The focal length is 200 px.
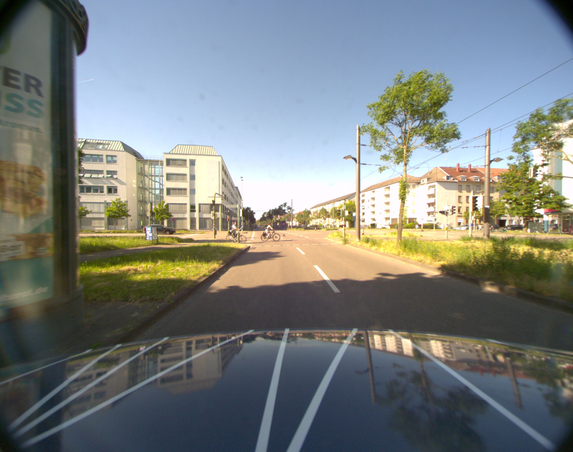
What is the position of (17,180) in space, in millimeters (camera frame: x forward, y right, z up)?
(2119, -2845, 504)

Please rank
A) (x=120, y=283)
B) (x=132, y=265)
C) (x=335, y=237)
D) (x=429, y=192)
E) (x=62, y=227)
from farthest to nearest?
1. (x=429, y=192)
2. (x=335, y=237)
3. (x=132, y=265)
4. (x=120, y=283)
5. (x=62, y=227)

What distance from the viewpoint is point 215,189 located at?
163 ft

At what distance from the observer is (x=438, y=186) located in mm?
57948

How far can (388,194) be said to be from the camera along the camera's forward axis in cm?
7002

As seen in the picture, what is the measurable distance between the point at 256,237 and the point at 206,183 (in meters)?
31.0

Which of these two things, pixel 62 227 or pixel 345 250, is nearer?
pixel 62 227

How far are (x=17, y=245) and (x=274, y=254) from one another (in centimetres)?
964

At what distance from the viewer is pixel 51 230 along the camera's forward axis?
2378 mm

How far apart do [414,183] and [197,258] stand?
7307 cm

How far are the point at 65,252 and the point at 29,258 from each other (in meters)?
0.36

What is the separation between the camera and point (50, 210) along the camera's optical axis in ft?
7.85

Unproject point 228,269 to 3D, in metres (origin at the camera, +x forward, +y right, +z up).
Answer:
(7.82, -2.30, -1.60)

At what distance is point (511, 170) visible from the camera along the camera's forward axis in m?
27.5

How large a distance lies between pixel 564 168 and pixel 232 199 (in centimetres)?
7474

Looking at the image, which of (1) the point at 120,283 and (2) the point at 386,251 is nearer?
(1) the point at 120,283

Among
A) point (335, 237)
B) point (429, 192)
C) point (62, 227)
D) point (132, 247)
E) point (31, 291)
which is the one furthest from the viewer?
point (429, 192)

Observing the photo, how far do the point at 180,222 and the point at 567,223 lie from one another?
71396 mm

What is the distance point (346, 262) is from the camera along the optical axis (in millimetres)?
8465

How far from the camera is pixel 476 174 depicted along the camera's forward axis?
210 ft

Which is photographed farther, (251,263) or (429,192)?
(429,192)

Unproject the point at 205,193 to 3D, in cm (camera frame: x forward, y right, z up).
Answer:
(4948, -2013, 857)

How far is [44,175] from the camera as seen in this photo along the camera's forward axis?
2303mm
